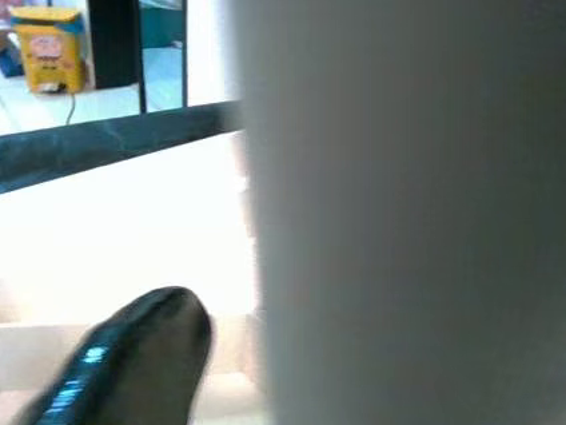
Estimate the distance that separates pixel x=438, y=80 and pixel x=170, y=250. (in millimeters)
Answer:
234 millimeters
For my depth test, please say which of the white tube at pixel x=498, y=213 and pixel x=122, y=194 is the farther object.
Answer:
pixel x=122, y=194
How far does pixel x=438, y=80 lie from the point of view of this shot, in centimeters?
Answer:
5.9 centimeters
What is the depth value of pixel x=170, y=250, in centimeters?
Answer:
27.9 centimeters
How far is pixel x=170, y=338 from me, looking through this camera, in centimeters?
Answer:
8.4 centimeters
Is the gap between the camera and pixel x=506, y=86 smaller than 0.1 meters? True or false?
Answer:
true
